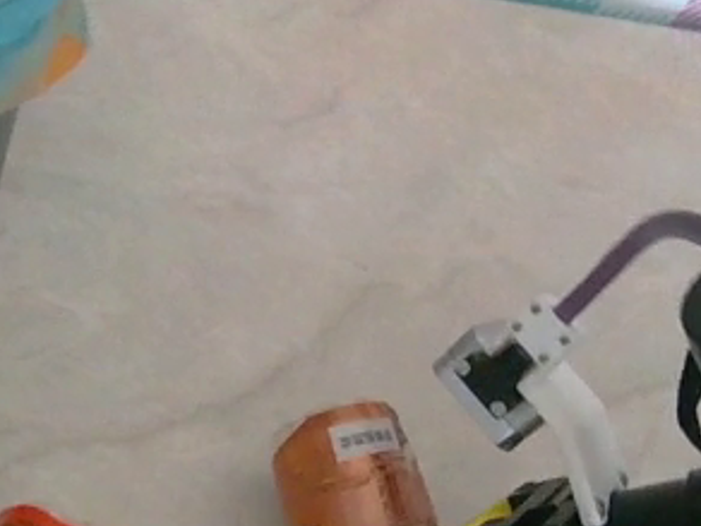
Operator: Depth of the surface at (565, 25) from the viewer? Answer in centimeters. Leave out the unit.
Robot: 75.2
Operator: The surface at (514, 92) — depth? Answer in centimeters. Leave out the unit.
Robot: 67.3
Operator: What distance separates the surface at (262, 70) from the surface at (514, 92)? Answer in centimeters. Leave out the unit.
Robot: 19.1
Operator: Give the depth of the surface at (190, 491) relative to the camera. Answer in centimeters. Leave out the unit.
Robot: 40.7
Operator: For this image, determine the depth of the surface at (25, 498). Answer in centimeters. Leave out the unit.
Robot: 37.8
